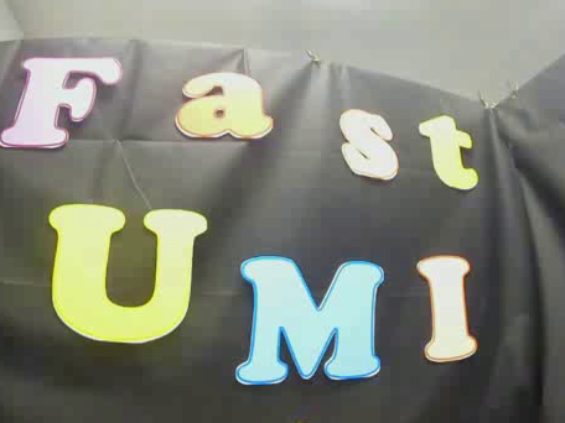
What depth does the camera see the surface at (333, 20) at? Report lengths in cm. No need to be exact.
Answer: Depth: 139 cm.
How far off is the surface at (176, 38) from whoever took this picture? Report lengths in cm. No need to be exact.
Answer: I'd estimate 127 cm.
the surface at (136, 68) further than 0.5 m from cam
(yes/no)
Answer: Yes
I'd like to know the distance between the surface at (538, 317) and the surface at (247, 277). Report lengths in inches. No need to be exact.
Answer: Around 34 in.
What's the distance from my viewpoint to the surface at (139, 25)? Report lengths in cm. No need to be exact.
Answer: Somewhere near 129 cm.
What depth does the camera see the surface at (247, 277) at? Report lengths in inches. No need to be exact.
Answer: 30 in from the camera.
